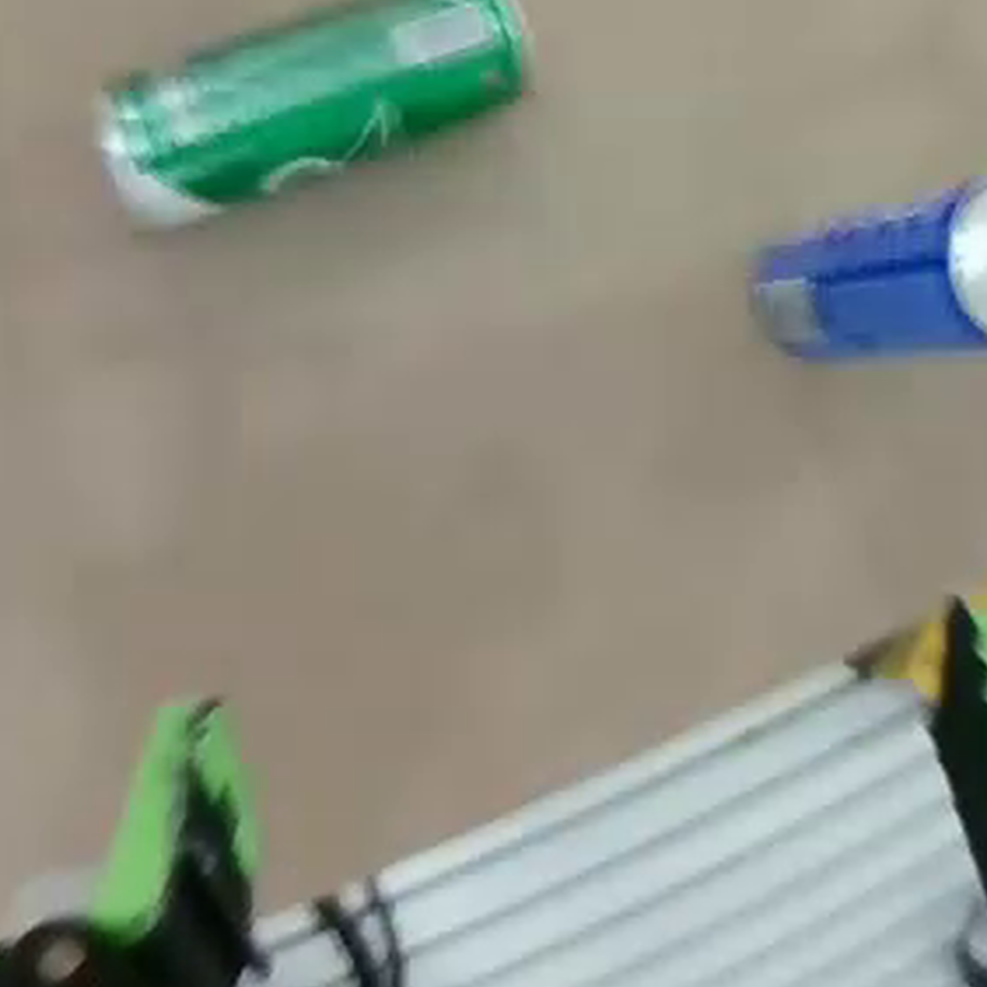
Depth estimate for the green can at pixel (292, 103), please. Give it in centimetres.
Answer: 37
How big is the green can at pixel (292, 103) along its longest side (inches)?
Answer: 5
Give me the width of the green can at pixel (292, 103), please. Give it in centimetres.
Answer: 5
